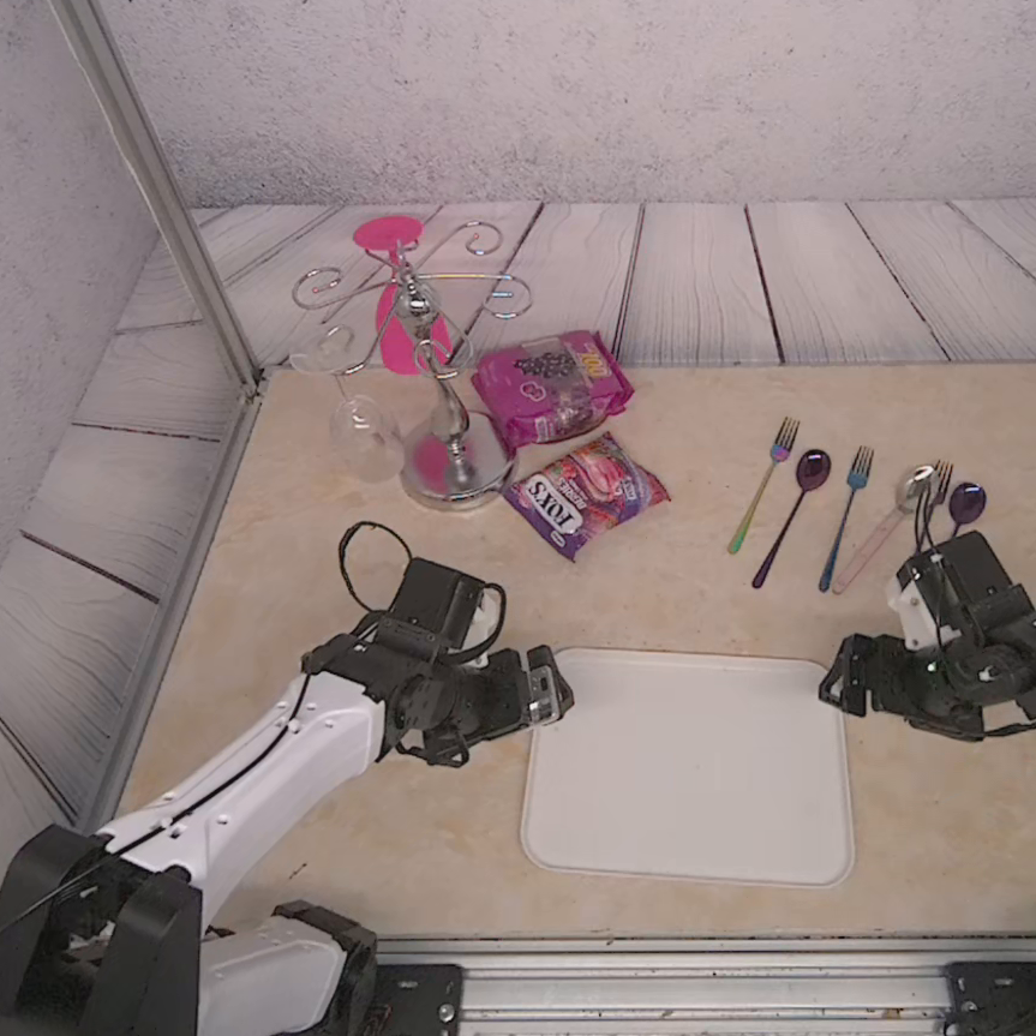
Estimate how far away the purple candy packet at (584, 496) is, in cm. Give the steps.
True size ≈ 14.3 cm
Endpoints: (533, 527), (636, 464)
Size in pixels = √((636 − 533)² + (527 − 464)²) = 121 px
Focal length ≈ 910 px
Depth = focal length × true size / size in pixels = 910 × 14.3 / 121 = 107.5 cm
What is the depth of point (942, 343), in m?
1.253
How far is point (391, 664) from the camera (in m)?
0.627
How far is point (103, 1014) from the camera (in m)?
0.406
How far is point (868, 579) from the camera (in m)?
1.024
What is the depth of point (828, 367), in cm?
125.7
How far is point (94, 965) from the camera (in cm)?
46.5
